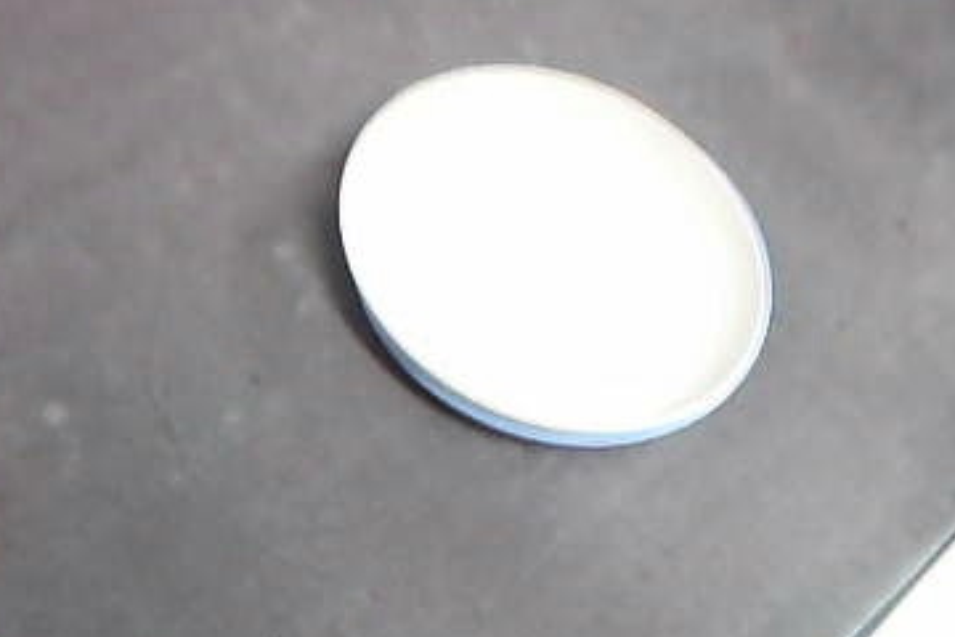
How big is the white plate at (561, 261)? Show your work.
Actual size: about 19.9 cm
Edges: (348, 256), (765, 256)
Apparent size = 765 - 348 = 417 px
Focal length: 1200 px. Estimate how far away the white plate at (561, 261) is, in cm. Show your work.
Depth = focal length * actual size / apparent size = 1200 * 19.9 / 417 = 57.3 cm
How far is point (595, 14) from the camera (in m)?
0.667
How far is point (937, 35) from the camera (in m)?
0.717
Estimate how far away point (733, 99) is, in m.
0.659
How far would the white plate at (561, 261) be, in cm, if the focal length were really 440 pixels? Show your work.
Depth = focal length * actual size / apparent size = 440 * 19.9 / 417 = 21.0 cm
